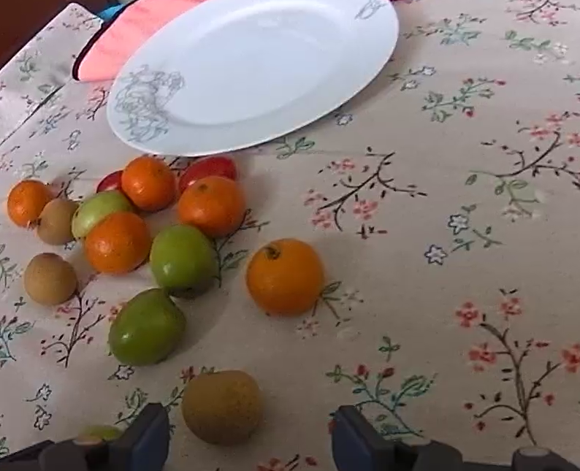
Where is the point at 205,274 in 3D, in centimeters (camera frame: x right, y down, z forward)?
(-3.6, 1.7, 23.3)

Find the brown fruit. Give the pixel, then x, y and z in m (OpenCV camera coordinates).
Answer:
(221, 405), at (-0.023, 0.059, 0.182)

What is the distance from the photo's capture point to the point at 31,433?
0.714 feet

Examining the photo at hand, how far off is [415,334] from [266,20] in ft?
0.92

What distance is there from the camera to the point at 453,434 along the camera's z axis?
173 millimetres

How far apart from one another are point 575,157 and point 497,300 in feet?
0.31

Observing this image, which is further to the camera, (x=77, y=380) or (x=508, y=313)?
(x=77, y=380)

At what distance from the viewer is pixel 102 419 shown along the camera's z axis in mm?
213

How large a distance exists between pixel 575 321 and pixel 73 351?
0.22 m

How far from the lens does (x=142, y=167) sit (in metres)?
0.28

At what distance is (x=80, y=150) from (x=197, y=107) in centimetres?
9.5

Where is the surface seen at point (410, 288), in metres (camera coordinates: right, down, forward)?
(0.049, 0.021, 0.217)

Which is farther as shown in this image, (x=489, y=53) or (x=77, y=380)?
(x=489, y=53)

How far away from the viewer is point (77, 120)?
0.40 m

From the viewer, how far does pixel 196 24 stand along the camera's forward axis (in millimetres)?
405

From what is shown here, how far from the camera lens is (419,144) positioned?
0.881 feet

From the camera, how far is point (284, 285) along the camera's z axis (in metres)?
0.21

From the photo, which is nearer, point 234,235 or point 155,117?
point 234,235
